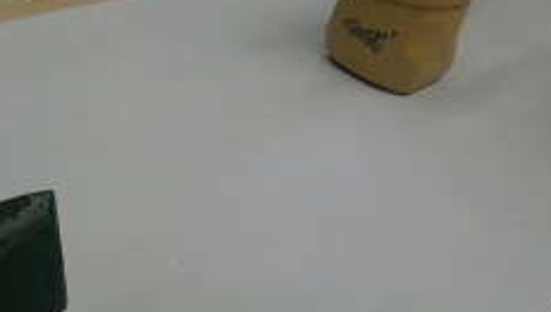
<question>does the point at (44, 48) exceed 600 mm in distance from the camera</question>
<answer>No.</answer>
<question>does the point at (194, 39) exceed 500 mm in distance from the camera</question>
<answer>No.</answer>
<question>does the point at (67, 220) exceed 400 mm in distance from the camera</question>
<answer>No.</answer>
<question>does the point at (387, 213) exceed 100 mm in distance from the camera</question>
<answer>Yes.</answer>
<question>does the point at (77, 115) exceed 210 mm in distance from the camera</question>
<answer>Yes.</answer>
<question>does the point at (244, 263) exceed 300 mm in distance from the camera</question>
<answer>No.</answer>
